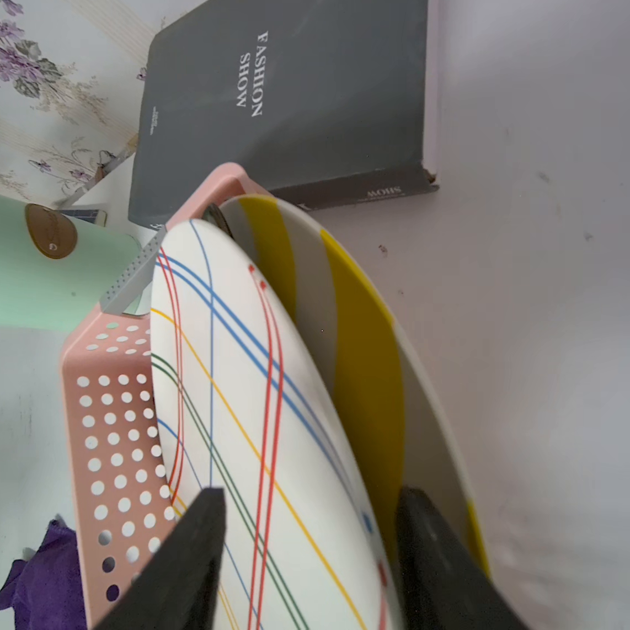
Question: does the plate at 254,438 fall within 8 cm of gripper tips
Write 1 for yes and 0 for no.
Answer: 1

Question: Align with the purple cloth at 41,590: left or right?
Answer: left

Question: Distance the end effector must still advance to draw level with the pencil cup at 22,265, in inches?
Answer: about 8 in

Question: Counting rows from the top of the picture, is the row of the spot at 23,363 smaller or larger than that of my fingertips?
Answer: smaller

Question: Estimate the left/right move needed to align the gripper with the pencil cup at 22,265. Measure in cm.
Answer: left: 23 cm

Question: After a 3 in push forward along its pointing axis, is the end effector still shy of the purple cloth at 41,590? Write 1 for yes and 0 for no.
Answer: 1

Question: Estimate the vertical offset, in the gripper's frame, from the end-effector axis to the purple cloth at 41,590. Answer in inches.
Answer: down: 12 in

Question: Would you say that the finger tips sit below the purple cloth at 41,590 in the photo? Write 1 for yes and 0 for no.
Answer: 0

